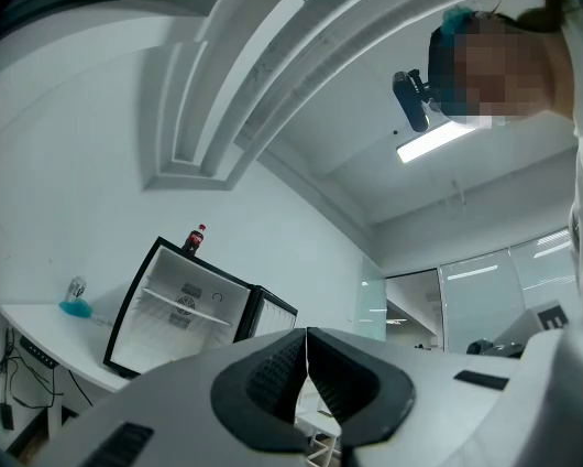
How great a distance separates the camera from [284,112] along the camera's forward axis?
78.4cm

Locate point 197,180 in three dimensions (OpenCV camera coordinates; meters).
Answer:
(-0.784, -0.448, 1.267)

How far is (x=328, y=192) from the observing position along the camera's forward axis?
2.490 metres

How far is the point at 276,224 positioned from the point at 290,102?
108.5cm

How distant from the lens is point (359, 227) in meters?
2.854

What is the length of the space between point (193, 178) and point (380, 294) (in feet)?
9.911

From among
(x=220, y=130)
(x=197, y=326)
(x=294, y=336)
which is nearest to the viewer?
(x=294, y=336)

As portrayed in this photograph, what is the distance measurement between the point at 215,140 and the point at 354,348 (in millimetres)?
1258

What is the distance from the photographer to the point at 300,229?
1.850 m

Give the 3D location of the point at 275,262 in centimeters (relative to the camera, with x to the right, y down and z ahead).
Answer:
(-14.3, 25.8, 144.9)

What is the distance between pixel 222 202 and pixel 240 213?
175 mm

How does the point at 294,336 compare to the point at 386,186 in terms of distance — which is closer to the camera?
the point at 294,336

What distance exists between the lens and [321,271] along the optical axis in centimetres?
180.1

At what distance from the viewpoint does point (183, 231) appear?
3.434 ft

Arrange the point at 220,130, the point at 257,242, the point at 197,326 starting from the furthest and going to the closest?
the point at 257,242 → the point at 220,130 → the point at 197,326

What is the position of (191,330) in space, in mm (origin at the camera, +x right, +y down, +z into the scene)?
(-434, 411, 592)

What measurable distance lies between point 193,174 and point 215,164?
276 mm

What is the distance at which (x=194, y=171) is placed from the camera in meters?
1.262

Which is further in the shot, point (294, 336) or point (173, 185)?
point (173, 185)

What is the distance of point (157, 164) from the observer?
3.076ft

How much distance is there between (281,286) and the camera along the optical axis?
1.384m

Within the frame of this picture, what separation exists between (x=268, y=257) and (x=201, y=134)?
42.23 inches

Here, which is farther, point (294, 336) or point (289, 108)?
point (289, 108)
